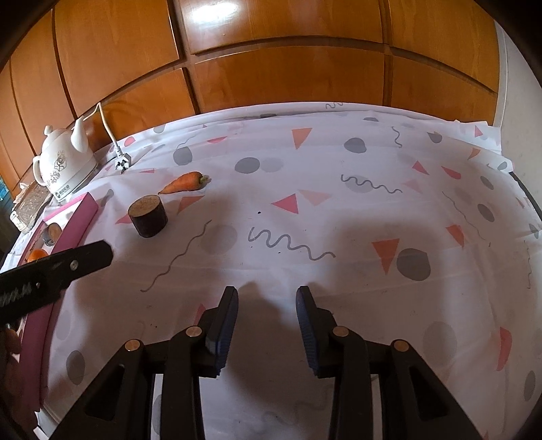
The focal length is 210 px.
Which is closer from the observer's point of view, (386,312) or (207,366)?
(207,366)

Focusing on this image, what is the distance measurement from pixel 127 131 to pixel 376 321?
58.3 cm

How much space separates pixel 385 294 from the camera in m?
0.116

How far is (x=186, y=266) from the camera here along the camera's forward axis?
0.152 m

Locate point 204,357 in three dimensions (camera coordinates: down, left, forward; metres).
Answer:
(0.046, 0.023, 0.067)

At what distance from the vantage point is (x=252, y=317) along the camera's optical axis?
12.0 centimetres

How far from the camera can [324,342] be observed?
72 mm

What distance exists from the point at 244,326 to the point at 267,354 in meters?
0.022

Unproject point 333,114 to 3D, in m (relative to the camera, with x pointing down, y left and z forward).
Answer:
(-0.217, -0.120, 0.312)

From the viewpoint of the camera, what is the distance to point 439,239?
0.135m

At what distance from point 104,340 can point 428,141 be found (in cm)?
42.6

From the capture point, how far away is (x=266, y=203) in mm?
191

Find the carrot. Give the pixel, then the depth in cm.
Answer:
[183, 182], 21.4 cm

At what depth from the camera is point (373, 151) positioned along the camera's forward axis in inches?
8.93

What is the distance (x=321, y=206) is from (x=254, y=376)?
144 millimetres

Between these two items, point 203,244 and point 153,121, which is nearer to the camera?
point 203,244

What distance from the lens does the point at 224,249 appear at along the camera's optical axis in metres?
0.160

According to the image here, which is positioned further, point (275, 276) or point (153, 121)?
point (153, 121)
